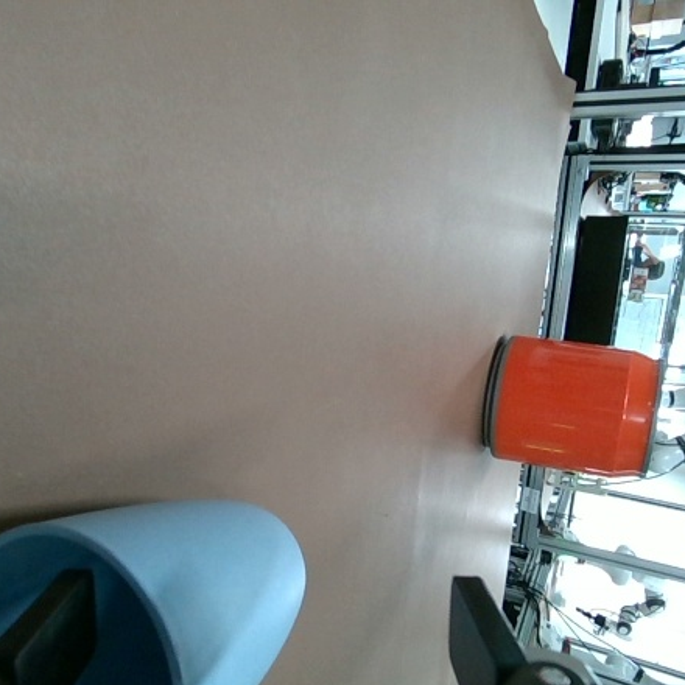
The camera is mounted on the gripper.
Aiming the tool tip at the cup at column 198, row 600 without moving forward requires 1.9 cm left and 0.6 cm up.
